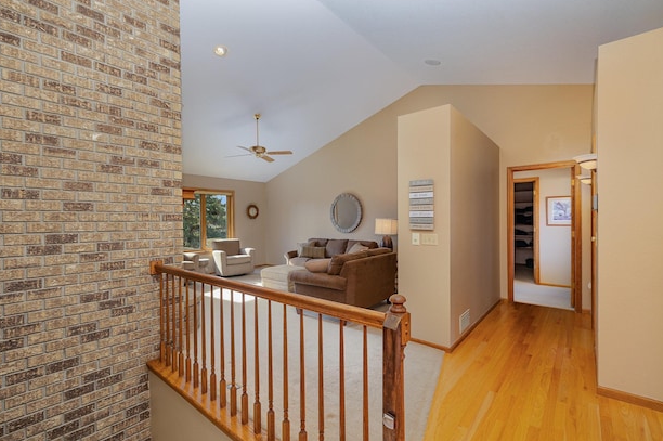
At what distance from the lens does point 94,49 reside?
219 centimetres

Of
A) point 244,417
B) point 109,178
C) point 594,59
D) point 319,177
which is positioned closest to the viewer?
point 244,417

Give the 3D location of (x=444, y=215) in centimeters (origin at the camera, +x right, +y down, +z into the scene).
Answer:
(111, -5, 321)

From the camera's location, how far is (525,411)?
2194 millimetres

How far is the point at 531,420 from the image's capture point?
2.09 metres

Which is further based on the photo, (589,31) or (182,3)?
(182,3)

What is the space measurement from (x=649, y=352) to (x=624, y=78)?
1875 millimetres

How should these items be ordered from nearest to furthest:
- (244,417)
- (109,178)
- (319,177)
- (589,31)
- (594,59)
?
(244,417), (109,178), (589,31), (594,59), (319,177)

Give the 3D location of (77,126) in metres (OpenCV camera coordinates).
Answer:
(-1.65, -0.61, 2.13)

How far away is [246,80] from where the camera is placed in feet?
16.0

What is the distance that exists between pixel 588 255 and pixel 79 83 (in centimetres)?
565

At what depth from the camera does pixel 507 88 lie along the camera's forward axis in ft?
16.3

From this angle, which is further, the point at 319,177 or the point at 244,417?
the point at 319,177

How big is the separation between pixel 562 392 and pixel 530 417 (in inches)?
19.8

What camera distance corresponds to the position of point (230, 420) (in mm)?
1845

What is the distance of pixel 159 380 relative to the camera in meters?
2.37

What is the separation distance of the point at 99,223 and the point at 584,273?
544 centimetres

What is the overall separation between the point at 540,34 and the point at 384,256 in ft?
10.1

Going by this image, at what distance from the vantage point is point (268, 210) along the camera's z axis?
914 centimetres

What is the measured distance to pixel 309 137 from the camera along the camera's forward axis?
714cm

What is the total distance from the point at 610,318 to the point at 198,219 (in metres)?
7.76

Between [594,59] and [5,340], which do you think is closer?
[5,340]

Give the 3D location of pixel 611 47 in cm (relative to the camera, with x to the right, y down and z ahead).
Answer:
(198, -123, 232)
